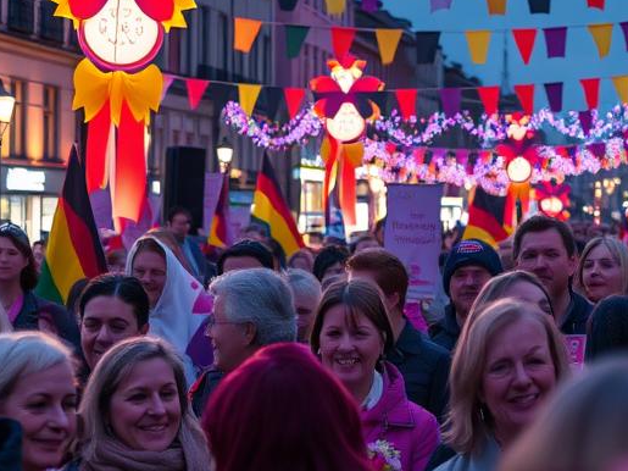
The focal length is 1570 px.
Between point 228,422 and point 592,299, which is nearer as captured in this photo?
point 228,422

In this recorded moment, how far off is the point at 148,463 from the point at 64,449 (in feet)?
1.07

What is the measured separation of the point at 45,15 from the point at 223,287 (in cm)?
3473

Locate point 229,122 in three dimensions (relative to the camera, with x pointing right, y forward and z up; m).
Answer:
(-2.93, 54.98, 3.95)

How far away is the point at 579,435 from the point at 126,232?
506 inches

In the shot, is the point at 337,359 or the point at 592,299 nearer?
the point at 337,359

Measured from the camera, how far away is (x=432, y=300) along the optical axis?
41.9ft

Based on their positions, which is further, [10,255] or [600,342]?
[10,255]

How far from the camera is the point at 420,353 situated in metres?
7.40

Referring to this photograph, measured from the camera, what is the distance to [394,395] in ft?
20.2

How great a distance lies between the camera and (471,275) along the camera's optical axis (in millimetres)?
8828

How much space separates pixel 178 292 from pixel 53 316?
80 centimetres

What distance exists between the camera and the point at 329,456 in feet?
11.5

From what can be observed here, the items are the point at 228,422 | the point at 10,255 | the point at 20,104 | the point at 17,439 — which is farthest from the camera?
the point at 20,104

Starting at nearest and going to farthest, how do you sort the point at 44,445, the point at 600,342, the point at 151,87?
the point at 44,445
the point at 600,342
the point at 151,87

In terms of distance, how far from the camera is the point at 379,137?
2532 inches

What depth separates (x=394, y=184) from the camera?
1343 centimetres

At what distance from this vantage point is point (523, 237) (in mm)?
8516

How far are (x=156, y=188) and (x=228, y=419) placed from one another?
46461mm

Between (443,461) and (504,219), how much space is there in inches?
821

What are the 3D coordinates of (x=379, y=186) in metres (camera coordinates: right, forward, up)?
(2.70, 63.93, 2.02)

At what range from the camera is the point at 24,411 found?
4.28m

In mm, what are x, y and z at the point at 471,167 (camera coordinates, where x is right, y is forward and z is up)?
(6182, 61274, 2658)
